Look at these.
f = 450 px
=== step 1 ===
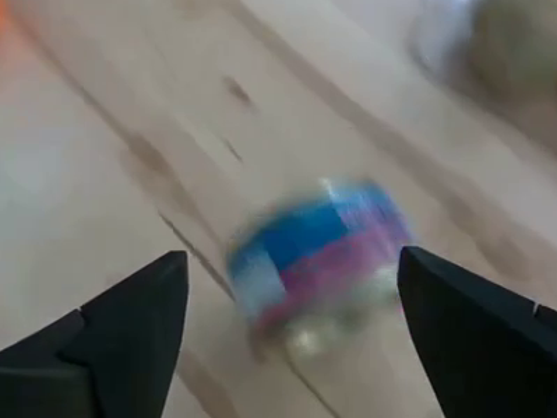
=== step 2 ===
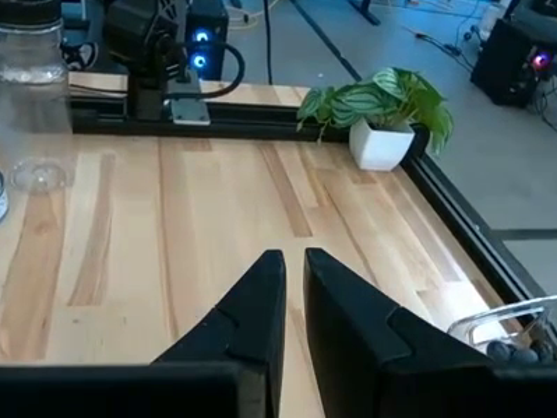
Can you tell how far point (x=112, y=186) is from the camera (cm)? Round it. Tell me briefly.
From where the picture was taken, point (x=112, y=186) is about 52 centimetres away.
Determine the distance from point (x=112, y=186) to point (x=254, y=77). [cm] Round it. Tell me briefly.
Taking depth into account, point (x=112, y=186) and point (x=254, y=77) are 253 centimetres apart.
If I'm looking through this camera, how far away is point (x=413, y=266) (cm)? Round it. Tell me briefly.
From the lens, point (x=413, y=266) is about 51 centimetres away.
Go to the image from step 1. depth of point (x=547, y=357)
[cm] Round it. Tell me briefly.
The camera sees point (x=547, y=357) at a depth of 6 centimetres.
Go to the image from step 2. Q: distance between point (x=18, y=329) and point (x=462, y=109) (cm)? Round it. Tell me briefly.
The estimated distance from point (x=462, y=109) to point (x=18, y=329) is 322 centimetres.
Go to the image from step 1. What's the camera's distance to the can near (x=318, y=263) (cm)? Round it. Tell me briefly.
The can near (x=318, y=263) lies at roughly 16 centimetres from the camera.
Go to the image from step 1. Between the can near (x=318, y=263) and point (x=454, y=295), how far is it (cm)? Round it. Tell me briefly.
The vector from point (x=454, y=295) to the can near (x=318, y=263) has a length of 8 centimetres.
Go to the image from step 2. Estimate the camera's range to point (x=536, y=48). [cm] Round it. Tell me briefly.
Point (x=536, y=48) sits 308 centimetres from the camera.
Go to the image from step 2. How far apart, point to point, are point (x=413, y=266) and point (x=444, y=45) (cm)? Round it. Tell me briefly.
The distance of point (x=413, y=266) from point (x=444, y=45) is about 417 centimetres.
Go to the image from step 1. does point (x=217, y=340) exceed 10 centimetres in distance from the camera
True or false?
True
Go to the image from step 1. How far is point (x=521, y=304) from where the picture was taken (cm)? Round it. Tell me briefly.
Point (x=521, y=304) has a depth from the camera of 8 centimetres.
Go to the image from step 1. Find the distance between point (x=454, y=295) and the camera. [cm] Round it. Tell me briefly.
Point (x=454, y=295) appears at a camera distance of 8 centimetres.
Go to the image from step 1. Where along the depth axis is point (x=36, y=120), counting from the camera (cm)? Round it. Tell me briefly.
From where the picture was taken, point (x=36, y=120) is about 27 centimetres away.
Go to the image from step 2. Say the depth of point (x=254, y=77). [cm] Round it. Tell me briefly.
Point (x=254, y=77) sits 290 centimetres from the camera.
